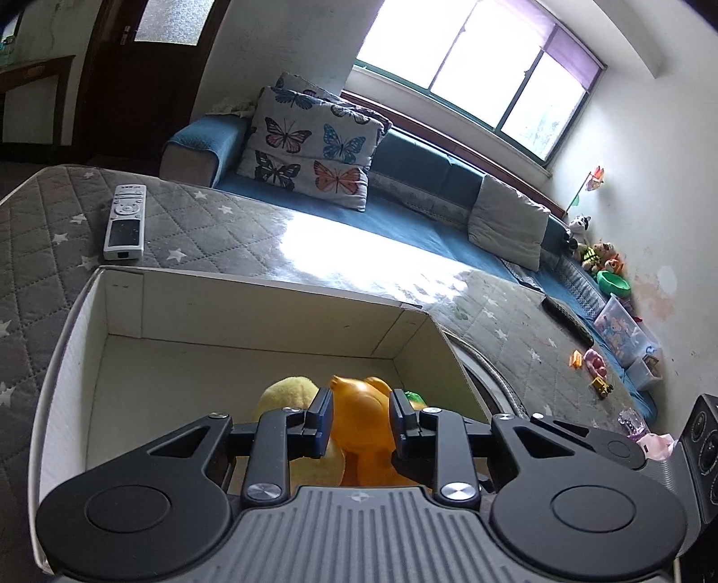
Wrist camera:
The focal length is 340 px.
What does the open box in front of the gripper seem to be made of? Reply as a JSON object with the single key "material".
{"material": "cardboard"}
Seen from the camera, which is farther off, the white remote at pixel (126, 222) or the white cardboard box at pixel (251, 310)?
the white remote
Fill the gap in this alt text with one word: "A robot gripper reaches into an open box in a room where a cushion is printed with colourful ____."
butterflies
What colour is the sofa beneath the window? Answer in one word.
Blue
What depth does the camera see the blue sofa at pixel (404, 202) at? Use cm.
170.7cm
